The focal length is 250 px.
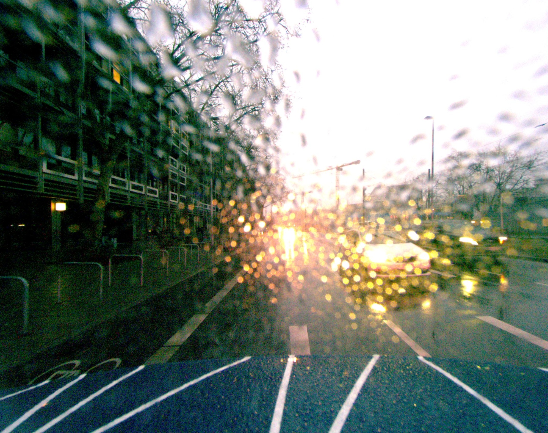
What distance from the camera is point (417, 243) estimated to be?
618 cm

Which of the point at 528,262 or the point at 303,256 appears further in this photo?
the point at 303,256

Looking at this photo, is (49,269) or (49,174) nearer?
(49,269)

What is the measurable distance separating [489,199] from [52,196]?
249 feet

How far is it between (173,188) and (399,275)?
31.3 metres

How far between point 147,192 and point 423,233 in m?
23.9

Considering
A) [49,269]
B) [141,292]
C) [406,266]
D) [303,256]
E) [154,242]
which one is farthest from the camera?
[154,242]

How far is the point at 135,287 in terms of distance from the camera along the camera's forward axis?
7.47 meters

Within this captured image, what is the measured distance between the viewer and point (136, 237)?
24.2 metres

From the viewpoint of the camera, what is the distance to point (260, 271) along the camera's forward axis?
31.5ft

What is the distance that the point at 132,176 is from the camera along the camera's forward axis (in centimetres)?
2411

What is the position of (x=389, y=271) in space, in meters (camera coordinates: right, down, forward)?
(3.05, 1.45, 6.25)

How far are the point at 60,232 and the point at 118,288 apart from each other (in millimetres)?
13081

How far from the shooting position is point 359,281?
7.03 m

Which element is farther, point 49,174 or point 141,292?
point 49,174

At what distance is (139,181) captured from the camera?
2533cm

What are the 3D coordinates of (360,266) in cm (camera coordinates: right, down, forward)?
(256, 146, 703)

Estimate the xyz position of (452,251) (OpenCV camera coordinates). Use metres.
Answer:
(7.36, 1.42, 9.63)

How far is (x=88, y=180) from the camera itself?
56.7ft

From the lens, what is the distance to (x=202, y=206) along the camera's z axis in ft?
132

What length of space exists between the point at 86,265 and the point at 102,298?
5.61m

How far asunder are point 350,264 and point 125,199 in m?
21.5

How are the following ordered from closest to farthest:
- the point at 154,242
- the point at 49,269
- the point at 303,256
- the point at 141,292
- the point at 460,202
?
the point at 141,292 < the point at 49,269 < the point at 303,256 < the point at 154,242 < the point at 460,202
